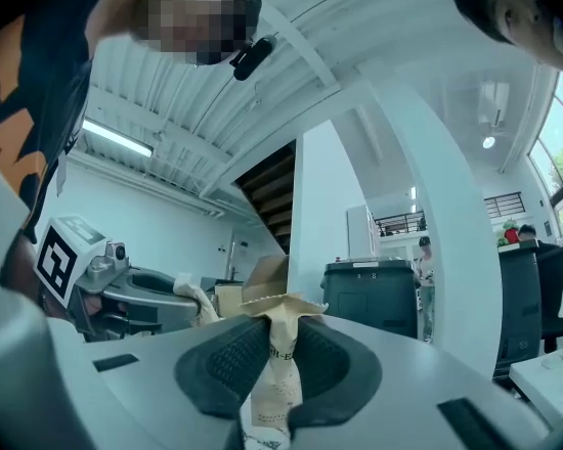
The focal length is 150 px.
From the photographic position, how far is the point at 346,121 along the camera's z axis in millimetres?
3246

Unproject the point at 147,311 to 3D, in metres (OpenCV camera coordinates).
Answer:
(-0.130, 0.081, 0.107)

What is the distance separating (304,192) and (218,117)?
1.389 meters

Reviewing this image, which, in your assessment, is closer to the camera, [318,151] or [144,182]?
[318,151]

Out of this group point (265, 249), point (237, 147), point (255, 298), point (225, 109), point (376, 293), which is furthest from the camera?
point (265, 249)

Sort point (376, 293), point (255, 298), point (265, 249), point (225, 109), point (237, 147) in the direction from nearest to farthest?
point (376, 293) < point (255, 298) < point (225, 109) < point (237, 147) < point (265, 249)

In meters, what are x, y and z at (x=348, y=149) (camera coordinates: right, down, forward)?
(1.936, -2.213, 4.058)

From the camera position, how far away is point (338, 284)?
2.679 ft

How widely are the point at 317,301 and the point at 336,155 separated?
202.8 centimetres

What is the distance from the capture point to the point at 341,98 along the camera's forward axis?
1068mm

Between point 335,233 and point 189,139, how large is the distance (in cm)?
210.6

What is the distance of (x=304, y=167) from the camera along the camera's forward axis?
1.333m

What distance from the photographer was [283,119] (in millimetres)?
1376

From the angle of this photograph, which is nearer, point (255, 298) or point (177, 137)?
point (255, 298)

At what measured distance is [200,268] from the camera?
117.34 inches

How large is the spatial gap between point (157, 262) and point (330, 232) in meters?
3.045

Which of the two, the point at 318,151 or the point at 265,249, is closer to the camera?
the point at 318,151

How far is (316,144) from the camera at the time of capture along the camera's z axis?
1.682 metres

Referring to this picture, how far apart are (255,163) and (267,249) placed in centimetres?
256.8

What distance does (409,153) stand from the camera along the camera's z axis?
567 mm

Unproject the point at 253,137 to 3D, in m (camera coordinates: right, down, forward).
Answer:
(-0.331, -1.038, 1.685)

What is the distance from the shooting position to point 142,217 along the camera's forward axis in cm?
235.8

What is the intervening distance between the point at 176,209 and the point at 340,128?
14.104 ft
